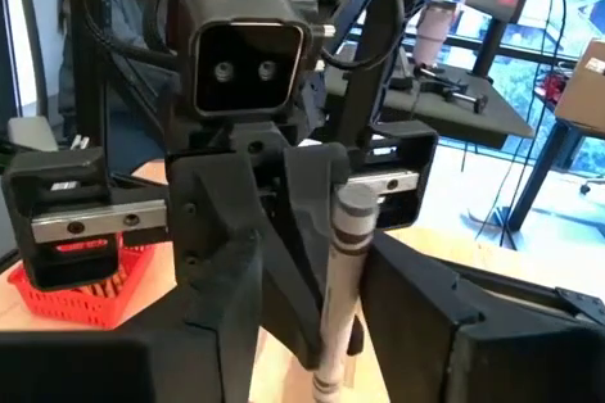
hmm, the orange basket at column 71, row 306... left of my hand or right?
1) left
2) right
1)
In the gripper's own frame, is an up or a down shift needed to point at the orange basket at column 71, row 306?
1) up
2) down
2)
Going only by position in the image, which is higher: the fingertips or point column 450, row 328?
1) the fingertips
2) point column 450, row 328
1)
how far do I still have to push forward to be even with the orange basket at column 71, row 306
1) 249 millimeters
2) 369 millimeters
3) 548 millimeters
1)
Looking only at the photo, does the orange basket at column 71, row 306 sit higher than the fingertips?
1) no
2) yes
1)
